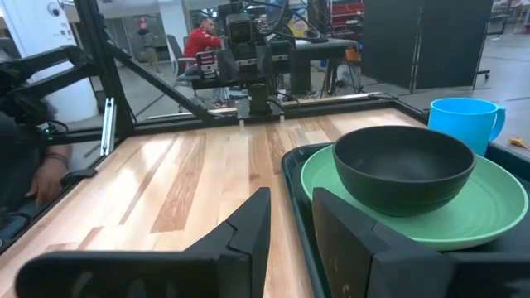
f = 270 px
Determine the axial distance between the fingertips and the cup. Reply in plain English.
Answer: 28.2 centimetres forward.
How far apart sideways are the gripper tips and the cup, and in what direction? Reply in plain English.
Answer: Roughly 28.2 centimetres to the right for the cup.
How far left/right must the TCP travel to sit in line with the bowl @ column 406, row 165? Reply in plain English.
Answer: Should be 17.6 centimetres to the right.
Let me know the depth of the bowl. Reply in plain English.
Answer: Looks like 35.7 centimetres.
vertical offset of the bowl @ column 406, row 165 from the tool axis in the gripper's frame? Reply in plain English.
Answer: Go 8.8 centimetres down.
